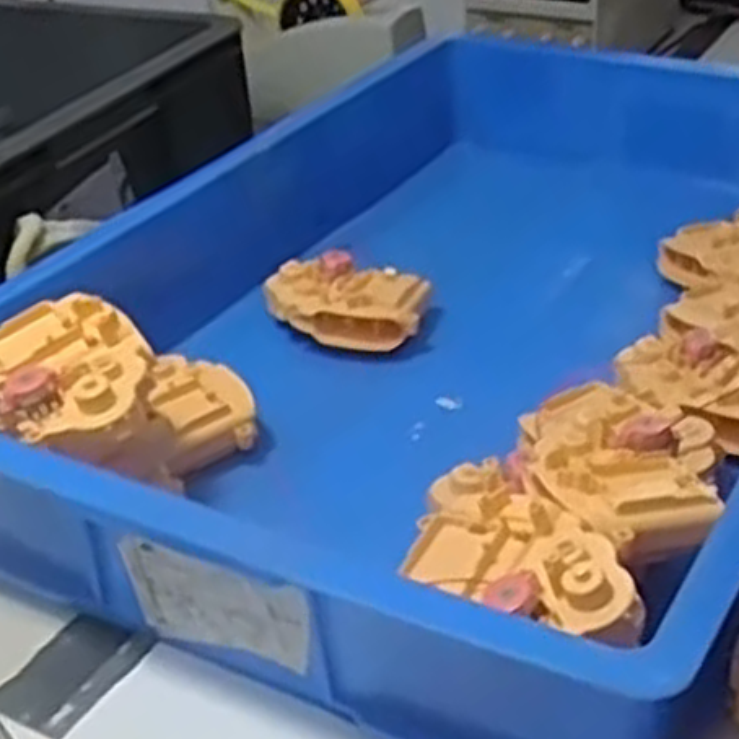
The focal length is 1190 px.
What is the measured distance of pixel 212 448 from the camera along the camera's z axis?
61.6cm

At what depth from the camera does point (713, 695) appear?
1.491ft

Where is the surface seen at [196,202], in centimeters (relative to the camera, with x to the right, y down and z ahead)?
(-10.3, -10.0, 72.6)

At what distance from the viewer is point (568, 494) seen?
47.6 centimetres

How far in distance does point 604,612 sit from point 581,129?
0.56 meters

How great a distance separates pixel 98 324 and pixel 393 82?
1.415 ft

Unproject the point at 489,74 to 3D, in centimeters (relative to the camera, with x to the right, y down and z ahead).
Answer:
(9.4, -23.2, 93.7)

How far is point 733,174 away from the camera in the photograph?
0.86 meters

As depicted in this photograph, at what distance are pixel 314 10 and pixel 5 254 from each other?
43.2cm

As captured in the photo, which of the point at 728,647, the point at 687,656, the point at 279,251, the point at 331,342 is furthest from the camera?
the point at 279,251

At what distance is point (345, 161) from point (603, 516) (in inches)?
18.29

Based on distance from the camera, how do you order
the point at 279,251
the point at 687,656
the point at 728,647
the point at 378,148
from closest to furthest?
the point at 687,656, the point at 728,647, the point at 279,251, the point at 378,148

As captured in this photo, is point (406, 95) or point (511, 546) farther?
point (406, 95)

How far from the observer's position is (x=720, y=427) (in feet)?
1.92

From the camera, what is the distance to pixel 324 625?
1.544 ft

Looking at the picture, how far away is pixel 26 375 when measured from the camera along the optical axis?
20.77 inches

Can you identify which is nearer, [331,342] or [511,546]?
[511,546]

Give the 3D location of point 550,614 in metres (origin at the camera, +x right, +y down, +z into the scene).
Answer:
(0.066, 0.089, 0.430)

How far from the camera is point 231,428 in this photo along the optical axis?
0.62m

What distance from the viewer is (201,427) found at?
613 millimetres

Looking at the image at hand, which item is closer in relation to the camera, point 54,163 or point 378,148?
point 54,163

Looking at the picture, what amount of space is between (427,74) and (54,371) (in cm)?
51.3

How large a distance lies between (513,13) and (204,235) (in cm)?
42.7
